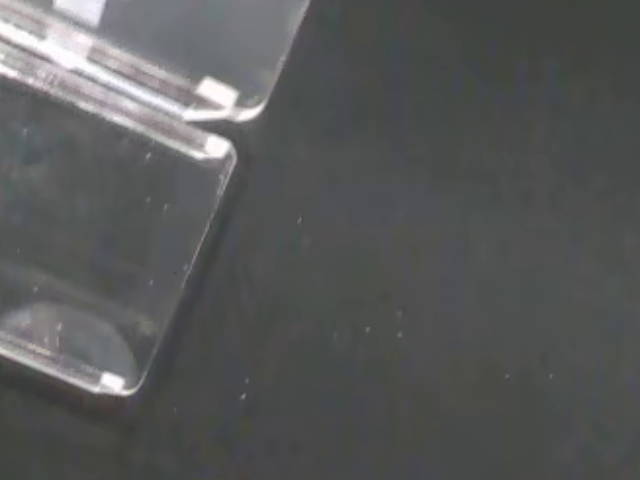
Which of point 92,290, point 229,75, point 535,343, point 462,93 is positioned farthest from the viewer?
point 462,93

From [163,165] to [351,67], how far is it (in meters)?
0.08

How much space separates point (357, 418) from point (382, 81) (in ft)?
0.41

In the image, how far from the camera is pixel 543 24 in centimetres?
46.1

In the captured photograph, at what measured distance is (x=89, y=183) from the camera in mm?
393

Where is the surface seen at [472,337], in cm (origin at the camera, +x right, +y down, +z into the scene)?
(5.2, 3.3, 40.7)

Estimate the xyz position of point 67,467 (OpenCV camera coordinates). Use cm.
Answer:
(-7.6, 6.9, 35.8)

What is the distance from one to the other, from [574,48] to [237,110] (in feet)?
0.89

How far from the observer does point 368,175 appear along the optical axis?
420mm

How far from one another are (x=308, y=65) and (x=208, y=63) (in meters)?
0.21

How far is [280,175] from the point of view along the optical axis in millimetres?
412

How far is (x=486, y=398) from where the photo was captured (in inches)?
15.73

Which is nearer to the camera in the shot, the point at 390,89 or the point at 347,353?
the point at 347,353

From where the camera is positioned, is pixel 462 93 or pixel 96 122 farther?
pixel 462 93

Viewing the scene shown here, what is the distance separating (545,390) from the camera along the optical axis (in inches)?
15.98

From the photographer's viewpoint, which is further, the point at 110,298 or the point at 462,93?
the point at 462,93

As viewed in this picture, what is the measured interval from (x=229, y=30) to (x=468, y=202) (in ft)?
0.71

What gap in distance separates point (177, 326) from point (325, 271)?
0.179 feet

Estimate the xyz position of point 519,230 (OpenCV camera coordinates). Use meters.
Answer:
(0.071, -0.003, 0.426)

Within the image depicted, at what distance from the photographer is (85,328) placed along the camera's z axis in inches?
14.76

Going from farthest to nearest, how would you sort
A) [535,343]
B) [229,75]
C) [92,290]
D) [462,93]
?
[462,93], [535,343], [92,290], [229,75]

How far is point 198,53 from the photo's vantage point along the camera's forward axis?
0.721ft

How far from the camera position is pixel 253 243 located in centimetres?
40.0
